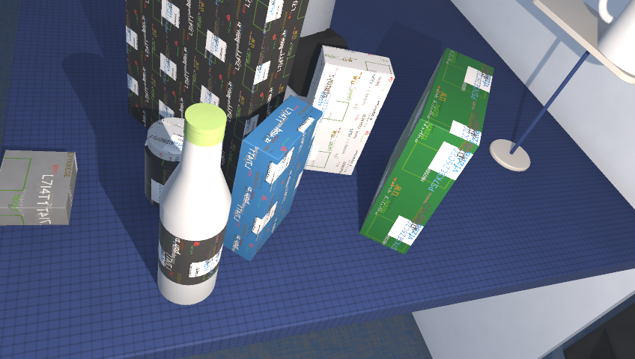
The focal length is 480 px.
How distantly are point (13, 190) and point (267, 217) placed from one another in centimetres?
26.4

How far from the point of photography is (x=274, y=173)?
44.6 centimetres

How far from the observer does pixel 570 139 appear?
0.906 meters

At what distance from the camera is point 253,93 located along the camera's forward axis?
484 millimetres

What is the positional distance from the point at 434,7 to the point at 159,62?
2.622 ft

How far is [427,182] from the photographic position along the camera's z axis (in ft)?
1.738

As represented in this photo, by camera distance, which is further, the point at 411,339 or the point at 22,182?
the point at 411,339

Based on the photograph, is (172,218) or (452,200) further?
(452,200)

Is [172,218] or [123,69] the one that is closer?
[172,218]

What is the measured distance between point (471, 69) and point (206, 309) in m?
0.408

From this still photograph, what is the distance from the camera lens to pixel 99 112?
25.51 inches

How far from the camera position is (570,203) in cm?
77.5

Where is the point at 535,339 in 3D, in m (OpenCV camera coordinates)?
(0.460, 0.337, 1.021)

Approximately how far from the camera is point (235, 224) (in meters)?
0.520

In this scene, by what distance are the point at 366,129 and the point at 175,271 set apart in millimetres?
302

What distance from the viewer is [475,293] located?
61.3cm

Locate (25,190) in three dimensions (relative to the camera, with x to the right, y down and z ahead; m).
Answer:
(-0.305, 0.011, 0.505)
